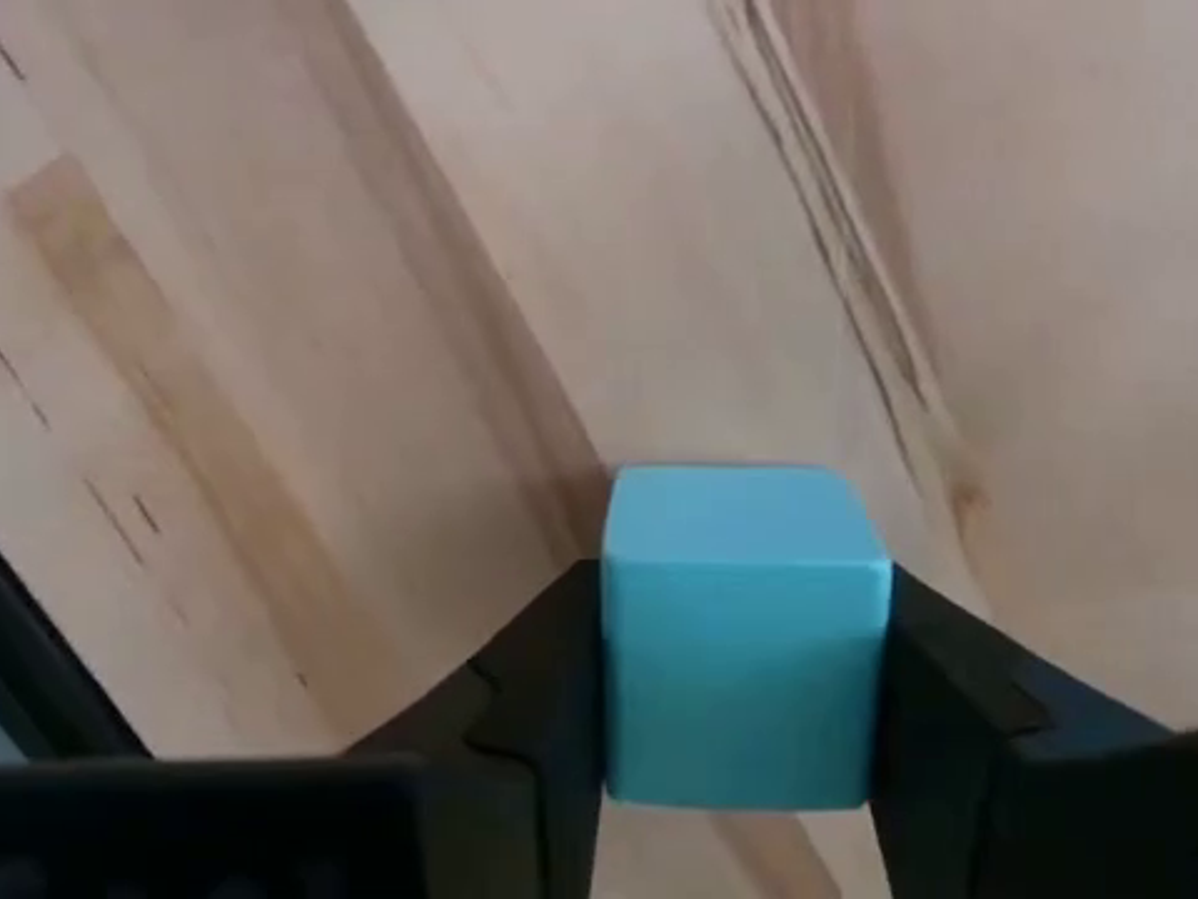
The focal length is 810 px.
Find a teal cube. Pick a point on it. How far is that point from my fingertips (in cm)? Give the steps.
Where the fingertips would meet: at (720, 590), depth: about 10.9 cm
Teal cube: at (745, 553), depth: about 8.0 cm
Ahead = object depth - fingertip depth = 8.0 - 10.9 = -2.9 cm
Right of the fingertips: about 0.0 cm
Down from the fingertips: about -0.9 cm
Straight-line distance = sqrt(ahead^2 + right^2 + down^2) = sqrt((-2.9)^2 + 0.0^2 + (-0.9)^2) = 3.0 cm
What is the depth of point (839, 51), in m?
0.090
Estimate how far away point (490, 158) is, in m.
0.098
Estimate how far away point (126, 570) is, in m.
0.124
